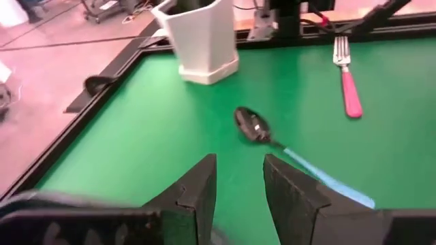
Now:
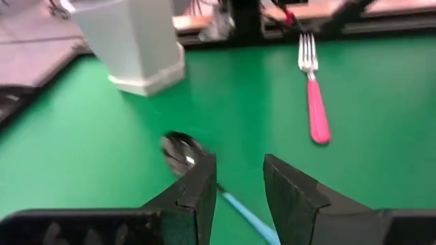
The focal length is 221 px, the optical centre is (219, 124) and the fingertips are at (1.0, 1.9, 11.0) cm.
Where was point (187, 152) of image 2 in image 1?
[254, 122]
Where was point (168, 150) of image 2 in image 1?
[240, 120]
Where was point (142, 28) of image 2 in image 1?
[215, 30]
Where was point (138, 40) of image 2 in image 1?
[211, 40]
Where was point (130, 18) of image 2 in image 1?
[209, 24]
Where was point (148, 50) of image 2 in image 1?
[216, 48]
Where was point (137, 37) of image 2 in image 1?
[211, 38]
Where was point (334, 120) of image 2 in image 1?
[365, 101]
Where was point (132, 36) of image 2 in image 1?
[207, 37]
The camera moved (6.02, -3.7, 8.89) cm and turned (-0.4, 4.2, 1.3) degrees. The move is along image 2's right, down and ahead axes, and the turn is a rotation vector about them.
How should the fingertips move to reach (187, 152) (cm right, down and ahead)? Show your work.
Match in image 1: (254, 122)
Lens distortion: small
Without the rotation = (254, 122) rotated by (0.4, -4.2, -1.3) degrees = (237, 120)
Disparity in x = 237 − 187 = 50 px
Pixels from centre = 237 − 219 = 18 px
Depth = (focal length × move right − pixels from centre × move ahead) / disparity = (221 × 6.02 − 18 × 8.89) / 50 = (1330.42 − 160.02) / 50 = 1170.4 / 50 = 23.4 cm
Right of the camera = (x − centre x) × depth / focal length = (187 − 219) × 23.4 / 221 = -3.4 cm
Down from the camera = (y − centre y) × depth / focal length = (152 − 124) × 23.4 / 221 = 3.0 cm
From the fingertips = (right, down, depth) − fingertips = (-3.4, 3.0, 23.4) − (1.0, 1.9, 11.0) = (-4.4, 1.1, 12.4) cm
Between the fingers? no
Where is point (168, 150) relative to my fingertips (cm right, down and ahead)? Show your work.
Match in image 1: (240, 120)
Lens distortion: small
Without the rotation = (240, 120) rotated by (0.4, -4.2, -1.3) degrees = (224, 118)
Disparity in x = 224 − 168 = 56 px
Pixels from centre = 224 − 219 = 5 px
Depth = (focal length × move right − pixels from centre × move ahead) / disparity = (221 × 6.02 − 5 × 8.89) / 56 = (1330.42 − 44.45) / 56 = 1285.97 / 56 = 23.0 cm
Right of the camera = (x − centre x) × depth / focal length = (168 − 219) × 23.0 / 221 = -5.3 cm
Down from the camera = (y − centre y) × depth / focal length = (150 − 124) × 23.0 / 221 = 2.7 cm
From the fingertips = (right, down, depth) − fingertips = (-5.3, 2.7, 23.0) − (1.0, 1.9, 11.0) = (-6.3, 0.8, 12.0) cm
Between the fingers? no
